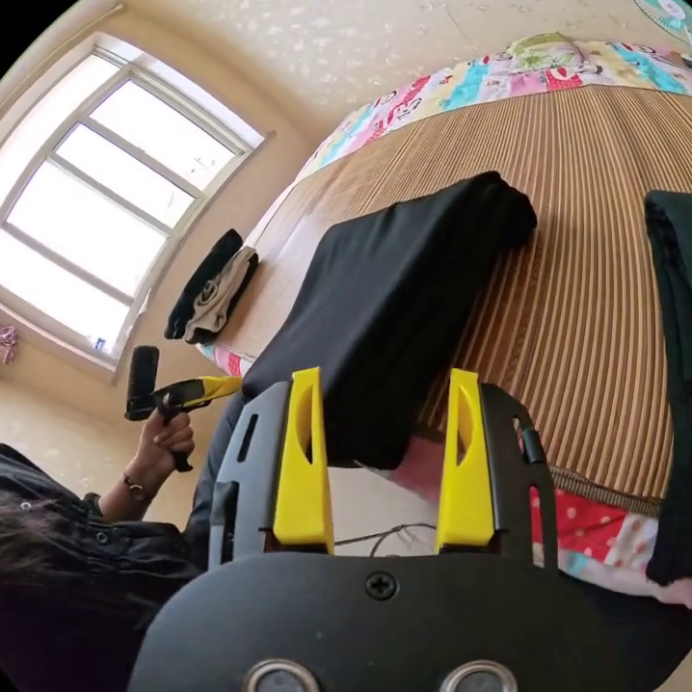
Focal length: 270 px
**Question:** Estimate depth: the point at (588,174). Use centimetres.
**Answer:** roughly 22.8 centimetres

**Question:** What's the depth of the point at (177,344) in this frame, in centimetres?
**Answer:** roughly 154.0 centimetres

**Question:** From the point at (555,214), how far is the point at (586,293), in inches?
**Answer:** roughly 5.0 inches

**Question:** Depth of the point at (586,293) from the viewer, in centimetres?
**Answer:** roughly 18.5 centimetres

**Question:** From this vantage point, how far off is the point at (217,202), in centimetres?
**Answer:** roughly 150.0 centimetres

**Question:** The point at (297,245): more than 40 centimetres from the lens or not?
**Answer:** yes

